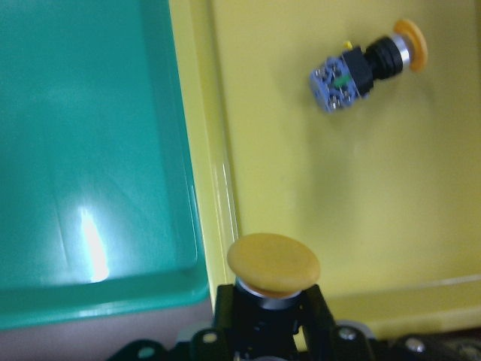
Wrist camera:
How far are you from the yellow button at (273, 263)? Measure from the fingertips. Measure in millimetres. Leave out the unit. 25
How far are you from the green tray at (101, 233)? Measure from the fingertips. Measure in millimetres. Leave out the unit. 176
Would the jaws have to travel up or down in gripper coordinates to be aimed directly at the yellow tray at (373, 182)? up
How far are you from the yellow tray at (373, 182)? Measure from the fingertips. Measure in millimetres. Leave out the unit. 162
